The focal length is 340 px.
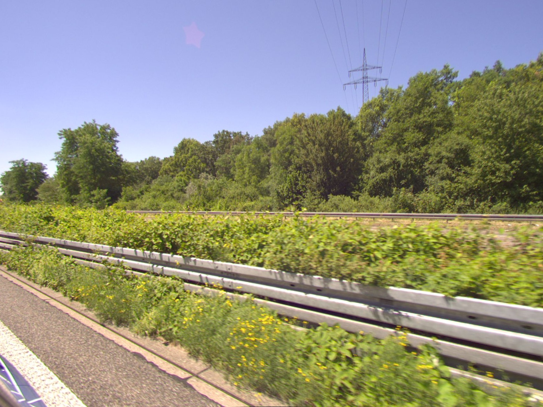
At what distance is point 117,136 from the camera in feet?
259

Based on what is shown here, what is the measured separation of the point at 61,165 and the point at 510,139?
247 feet

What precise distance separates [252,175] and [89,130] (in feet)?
153

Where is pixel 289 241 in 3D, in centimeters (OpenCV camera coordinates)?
(30, 58, 537)

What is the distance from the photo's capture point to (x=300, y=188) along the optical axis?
31426mm

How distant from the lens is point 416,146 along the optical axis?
28.0 meters

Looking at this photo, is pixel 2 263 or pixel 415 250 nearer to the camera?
pixel 415 250

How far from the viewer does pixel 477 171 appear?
20625 mm

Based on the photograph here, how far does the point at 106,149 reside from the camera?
66.7 meters

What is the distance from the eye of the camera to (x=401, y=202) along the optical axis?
2425 centimetres

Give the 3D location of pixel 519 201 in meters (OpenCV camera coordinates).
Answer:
(14.67, -0.09, 19.85)

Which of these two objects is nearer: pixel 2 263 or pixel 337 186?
pixel 2 263

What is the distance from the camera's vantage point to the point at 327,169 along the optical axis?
3013 centimetres

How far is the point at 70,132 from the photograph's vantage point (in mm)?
69450

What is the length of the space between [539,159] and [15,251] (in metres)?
24.6

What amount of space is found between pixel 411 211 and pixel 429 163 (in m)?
4.26

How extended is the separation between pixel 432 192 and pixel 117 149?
7242 cm

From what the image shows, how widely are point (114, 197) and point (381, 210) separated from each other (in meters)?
55.8

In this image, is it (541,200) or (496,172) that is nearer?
(541,200)

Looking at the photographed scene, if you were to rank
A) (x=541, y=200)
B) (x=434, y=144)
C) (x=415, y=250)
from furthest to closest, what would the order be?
(x=434, y=144), (x=541, y=200), (x=415, y=250)

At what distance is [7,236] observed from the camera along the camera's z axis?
399 inches

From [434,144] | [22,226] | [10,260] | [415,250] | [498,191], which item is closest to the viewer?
[415,250]

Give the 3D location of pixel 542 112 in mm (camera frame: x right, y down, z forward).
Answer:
(15693, -5143, 19383)
